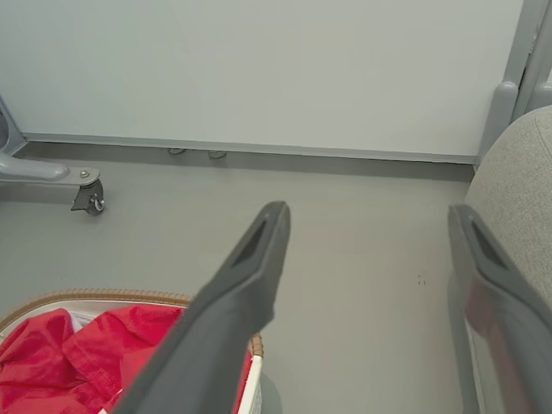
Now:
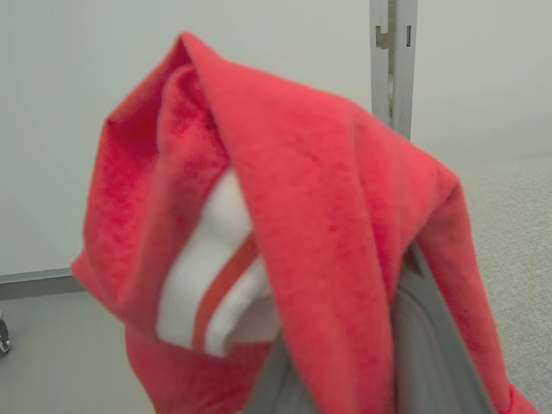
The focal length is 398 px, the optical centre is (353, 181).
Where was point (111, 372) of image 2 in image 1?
[197, 249]
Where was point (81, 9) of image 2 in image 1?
out of view
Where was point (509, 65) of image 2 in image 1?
out of view
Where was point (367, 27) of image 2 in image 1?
out of view
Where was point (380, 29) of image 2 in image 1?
out of view
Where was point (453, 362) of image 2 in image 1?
on the gripper
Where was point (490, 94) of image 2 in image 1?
out of view
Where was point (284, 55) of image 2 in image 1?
out of view
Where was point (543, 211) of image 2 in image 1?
out of view
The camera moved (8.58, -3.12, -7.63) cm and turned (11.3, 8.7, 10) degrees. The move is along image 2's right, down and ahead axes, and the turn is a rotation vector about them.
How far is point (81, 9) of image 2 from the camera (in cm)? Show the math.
Match in image 1: out of view, so can't triangulate
Depth by eye ≈ 59.7 cm
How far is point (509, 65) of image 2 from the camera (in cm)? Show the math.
Match in image 1: out of view, so can't triangulate
Depth by eye ≈ 75.3 cm
